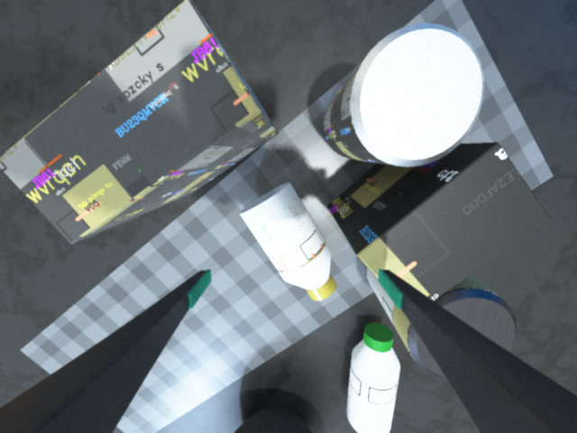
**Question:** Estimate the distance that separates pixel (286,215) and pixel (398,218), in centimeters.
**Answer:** 10

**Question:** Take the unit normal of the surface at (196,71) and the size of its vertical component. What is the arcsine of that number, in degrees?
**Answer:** 90

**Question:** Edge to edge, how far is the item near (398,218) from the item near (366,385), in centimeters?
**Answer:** 10

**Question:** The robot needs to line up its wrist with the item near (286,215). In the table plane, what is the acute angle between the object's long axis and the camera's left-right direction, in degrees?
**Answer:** 59

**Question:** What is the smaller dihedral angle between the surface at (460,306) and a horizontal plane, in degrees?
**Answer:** 0

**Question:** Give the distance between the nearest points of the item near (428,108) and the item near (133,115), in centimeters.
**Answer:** 4

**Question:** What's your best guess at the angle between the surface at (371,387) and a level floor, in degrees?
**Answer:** 23

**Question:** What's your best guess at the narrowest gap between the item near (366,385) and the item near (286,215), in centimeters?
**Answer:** 7

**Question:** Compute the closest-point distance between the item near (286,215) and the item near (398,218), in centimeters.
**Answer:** 2

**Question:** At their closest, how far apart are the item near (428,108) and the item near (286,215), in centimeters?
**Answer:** 5

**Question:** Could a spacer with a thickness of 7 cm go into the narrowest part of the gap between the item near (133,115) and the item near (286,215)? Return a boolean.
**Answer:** false

